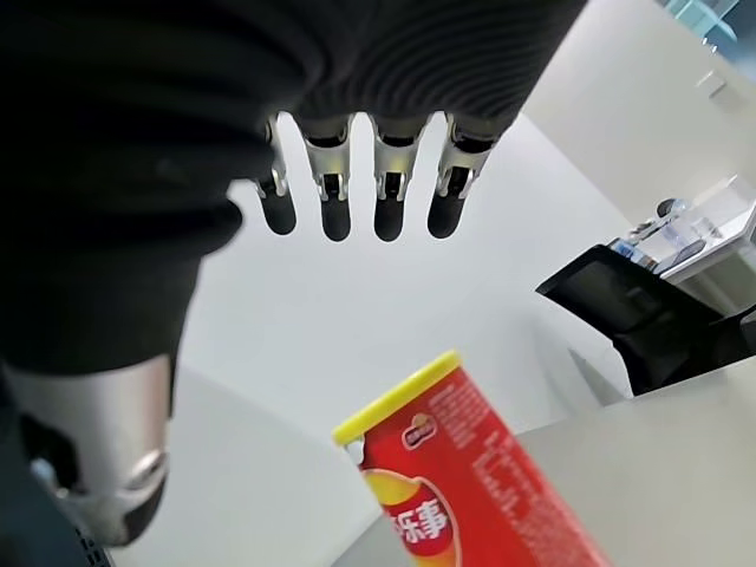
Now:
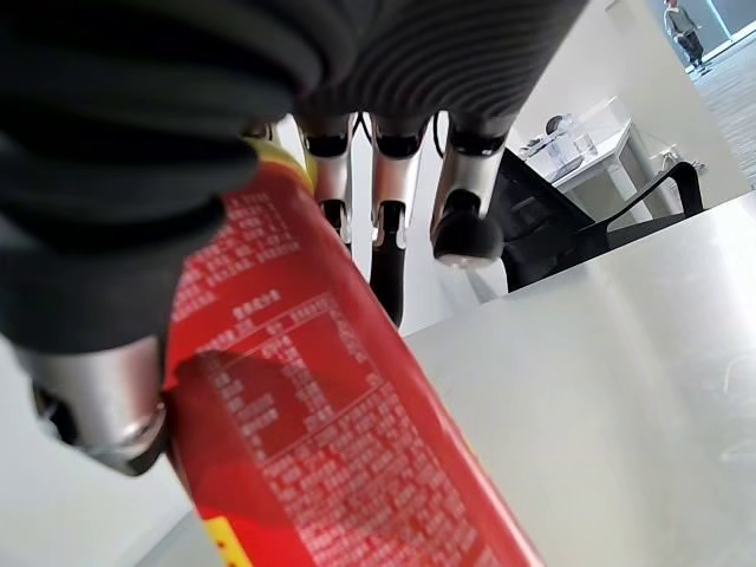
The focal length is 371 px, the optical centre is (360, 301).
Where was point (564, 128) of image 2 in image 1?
[677, 212]
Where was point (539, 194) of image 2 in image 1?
[645, 285]
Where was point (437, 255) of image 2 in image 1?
moved
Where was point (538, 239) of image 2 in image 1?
[657, 332]
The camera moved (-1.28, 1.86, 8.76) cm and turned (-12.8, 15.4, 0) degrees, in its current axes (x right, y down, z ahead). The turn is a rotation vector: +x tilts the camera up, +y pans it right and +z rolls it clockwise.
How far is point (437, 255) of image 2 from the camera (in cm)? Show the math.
Same point in image 1: it moved, so can't triangulate
Depth by eye ≈ 11.5 cm
